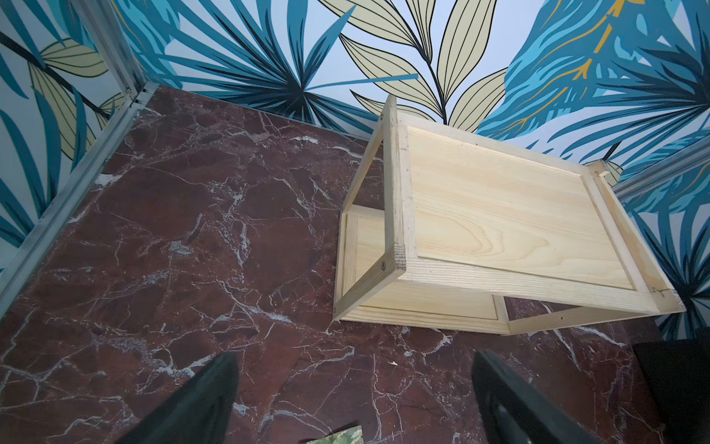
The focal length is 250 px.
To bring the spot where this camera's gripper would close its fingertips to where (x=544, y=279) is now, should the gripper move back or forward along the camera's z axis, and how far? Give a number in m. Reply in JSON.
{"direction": "forward", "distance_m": 0.137}

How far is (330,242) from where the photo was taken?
0.42 metres

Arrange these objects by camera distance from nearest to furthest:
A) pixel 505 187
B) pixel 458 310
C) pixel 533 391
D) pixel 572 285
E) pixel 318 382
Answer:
pixel 533 391
pixel 572 285
pixel 505 187
pixel 318 382
pixel 458 310

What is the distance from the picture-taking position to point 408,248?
8.07 inches

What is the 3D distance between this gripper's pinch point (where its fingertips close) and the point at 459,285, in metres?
0.14

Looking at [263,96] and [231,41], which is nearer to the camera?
[231,41]

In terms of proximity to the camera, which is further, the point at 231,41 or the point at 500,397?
the point at 231,41

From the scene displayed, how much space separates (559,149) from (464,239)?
56.9 cm

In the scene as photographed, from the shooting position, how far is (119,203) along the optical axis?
0.36 metres

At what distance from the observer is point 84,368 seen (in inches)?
10.89

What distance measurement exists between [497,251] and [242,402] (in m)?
0.33

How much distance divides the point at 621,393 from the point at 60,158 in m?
1.02

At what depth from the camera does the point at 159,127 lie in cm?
43.0

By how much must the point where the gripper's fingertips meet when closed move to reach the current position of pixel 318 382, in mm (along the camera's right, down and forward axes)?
(-47, 151, 237)

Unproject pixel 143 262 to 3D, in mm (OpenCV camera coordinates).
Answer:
(-286, 53, 336)

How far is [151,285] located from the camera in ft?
1.07

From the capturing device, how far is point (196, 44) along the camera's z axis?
43.0 centimetres

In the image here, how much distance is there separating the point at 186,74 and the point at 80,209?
288 mm

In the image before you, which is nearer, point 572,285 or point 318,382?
point 572,285

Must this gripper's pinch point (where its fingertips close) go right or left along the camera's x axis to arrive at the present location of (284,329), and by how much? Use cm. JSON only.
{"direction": "left", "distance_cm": 9.7}

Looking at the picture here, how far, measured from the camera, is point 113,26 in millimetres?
400

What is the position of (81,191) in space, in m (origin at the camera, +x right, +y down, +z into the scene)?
(-0.397, -0.041, 0.359)

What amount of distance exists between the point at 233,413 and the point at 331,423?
0.391 feet

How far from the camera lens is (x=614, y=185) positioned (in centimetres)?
69.8

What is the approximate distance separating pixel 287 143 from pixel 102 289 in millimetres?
342

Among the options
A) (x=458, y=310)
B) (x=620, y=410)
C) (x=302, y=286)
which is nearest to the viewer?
(x=302, y=286)

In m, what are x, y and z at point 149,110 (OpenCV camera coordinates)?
(-0.362, -0.184, 0.439)
